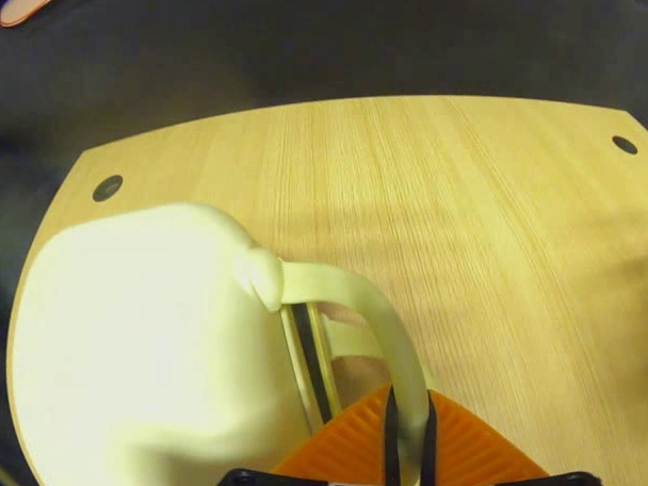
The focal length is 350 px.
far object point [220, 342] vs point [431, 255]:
point [431, 255]
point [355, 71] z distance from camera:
19.0 in
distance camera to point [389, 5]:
14.4 in
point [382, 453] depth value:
3.6 in
